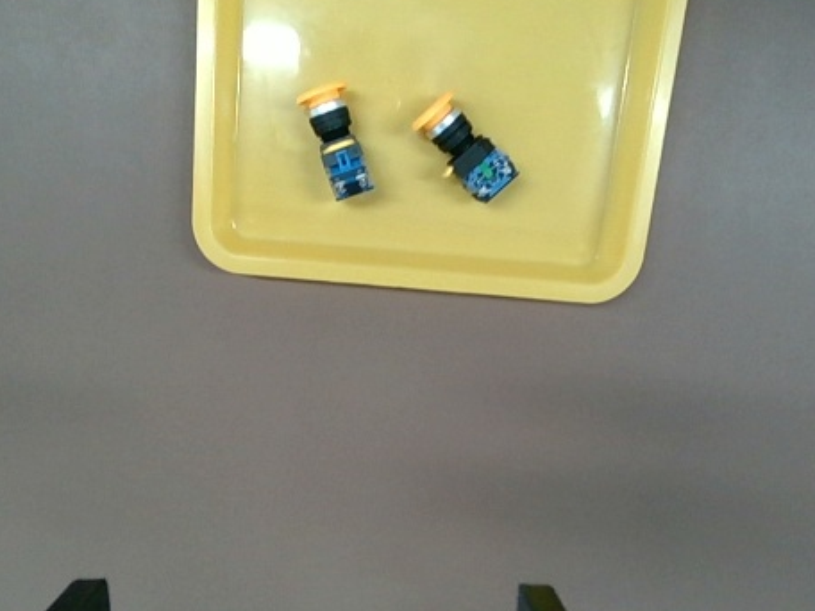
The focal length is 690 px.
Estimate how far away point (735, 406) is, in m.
0.560
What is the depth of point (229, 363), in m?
0.564
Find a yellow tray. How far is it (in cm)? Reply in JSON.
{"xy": [546, 18], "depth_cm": 49.7}
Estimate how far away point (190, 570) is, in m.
0.609
